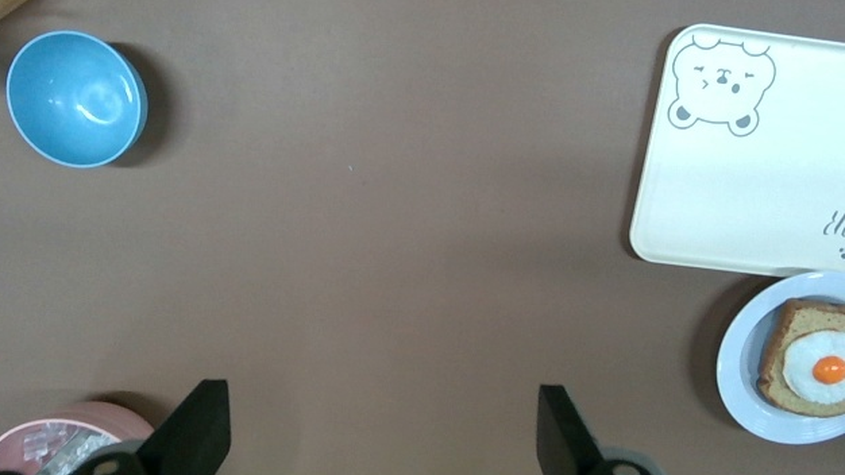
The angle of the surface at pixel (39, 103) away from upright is 45 degrees.
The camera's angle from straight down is 14 degrees.
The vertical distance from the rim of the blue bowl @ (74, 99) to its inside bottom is 38mm.
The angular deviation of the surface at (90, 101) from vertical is 79 degrees.
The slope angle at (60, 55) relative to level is 46 degrees.
